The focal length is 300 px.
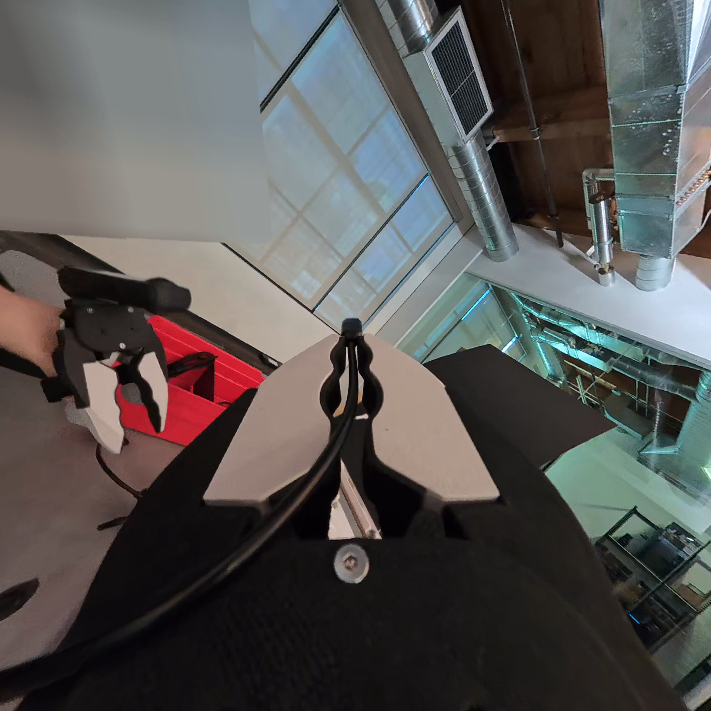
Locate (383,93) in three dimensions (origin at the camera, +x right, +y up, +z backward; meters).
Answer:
(0.261, 2.412, -2.746)

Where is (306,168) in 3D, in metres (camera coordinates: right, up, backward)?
(-0.462, 1.744, -2.785)

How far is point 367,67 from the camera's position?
2.592 metres

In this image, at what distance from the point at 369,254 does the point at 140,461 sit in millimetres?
3390

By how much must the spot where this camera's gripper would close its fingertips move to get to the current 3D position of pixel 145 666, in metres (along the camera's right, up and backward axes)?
(-0.027, -0.048, 0.105)

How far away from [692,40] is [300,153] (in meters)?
2.453

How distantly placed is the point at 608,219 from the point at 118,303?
2888 millimetres

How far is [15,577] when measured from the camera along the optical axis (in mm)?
254

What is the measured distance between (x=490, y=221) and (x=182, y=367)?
3.329 meters

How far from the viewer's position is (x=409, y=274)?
3798 mm

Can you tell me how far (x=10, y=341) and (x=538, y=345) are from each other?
5.621 meters

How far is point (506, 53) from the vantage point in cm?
240.1

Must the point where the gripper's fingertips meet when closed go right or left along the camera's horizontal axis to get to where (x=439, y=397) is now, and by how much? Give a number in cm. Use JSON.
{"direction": "right", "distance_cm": 2.7}

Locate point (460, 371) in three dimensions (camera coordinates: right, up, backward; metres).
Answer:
(0.220, -0.033, -0.627)

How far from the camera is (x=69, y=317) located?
0.276 m

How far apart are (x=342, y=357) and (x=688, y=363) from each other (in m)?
3.821

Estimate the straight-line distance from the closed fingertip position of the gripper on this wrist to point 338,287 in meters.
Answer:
3.479

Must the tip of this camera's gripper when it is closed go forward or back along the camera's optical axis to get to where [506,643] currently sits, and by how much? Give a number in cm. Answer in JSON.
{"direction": "back", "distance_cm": 10.3}

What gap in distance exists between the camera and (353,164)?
9.654ft

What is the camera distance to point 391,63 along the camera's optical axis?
2570 mm

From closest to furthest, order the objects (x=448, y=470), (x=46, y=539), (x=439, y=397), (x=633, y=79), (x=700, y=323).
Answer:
(x=448, y=470) < (x=439, y=397) < (x=46, y=539) < (x=633, y=79) < (x=700, y=323)

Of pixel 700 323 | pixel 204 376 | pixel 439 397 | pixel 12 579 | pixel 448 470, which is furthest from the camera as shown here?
pixel 700 323

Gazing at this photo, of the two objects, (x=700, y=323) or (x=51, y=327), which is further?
(x=700, y=323)

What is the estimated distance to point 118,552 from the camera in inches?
2.17

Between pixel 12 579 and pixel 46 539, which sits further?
pixel 46 539

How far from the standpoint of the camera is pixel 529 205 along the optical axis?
352.9 centimetres

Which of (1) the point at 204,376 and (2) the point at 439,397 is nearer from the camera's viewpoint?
(2) the point at 439,397
